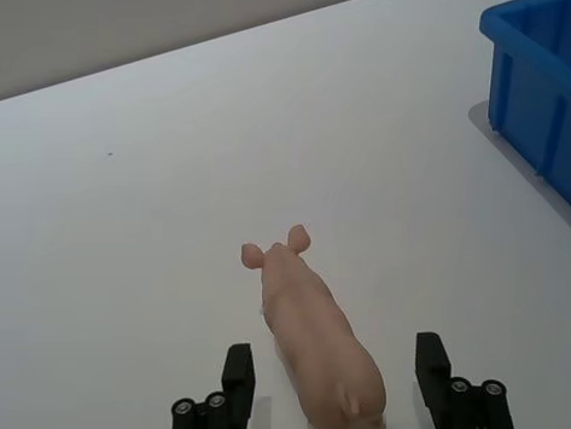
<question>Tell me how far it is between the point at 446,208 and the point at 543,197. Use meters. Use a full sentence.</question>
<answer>Between the point at 446,208 and the point at 543,197, the distance is 0.053 meters.</answer>
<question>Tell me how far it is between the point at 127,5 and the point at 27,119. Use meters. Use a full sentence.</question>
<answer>Between the point at 127,5 and the point at 27,119, the distance is 0.127 meters.</answer>
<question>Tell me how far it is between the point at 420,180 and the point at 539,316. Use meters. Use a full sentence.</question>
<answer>Between the point at 420,180 and the point at 539,316, the distance is 0.096 meters.</answer>
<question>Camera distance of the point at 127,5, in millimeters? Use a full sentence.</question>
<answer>In camera coordinates, the point at 127,5 has a depth of 401 millimeters.</answer>
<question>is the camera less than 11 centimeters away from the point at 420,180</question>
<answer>Nope</answer>
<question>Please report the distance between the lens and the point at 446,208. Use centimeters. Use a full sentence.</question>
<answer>The distance from the camera to the point at 446,208 is 25.3 centimeters.</answer>
